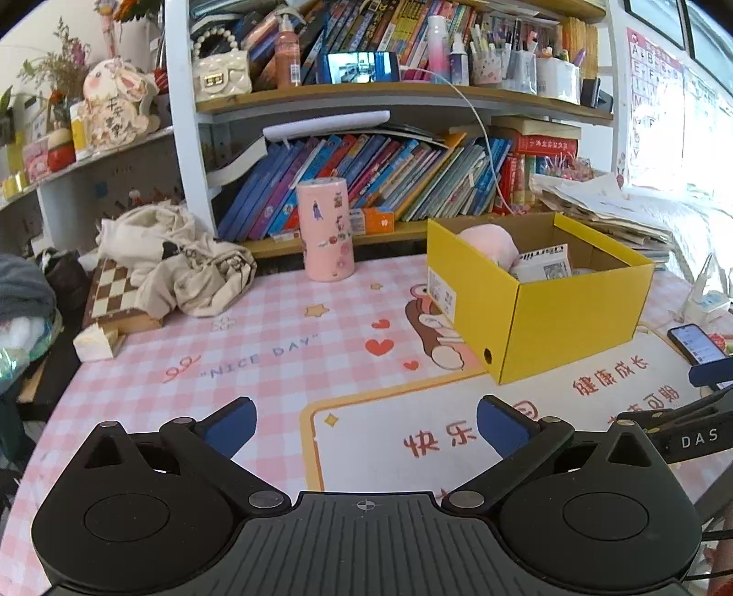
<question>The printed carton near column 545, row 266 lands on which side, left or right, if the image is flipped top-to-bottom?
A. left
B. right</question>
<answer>B</answer>
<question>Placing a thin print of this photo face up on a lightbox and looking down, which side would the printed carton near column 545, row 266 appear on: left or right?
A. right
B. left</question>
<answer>A</answer>
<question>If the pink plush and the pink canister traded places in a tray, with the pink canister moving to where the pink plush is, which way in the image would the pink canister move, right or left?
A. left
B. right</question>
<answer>B</answer>
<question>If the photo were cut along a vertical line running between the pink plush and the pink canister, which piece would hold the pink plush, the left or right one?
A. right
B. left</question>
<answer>A</answer>
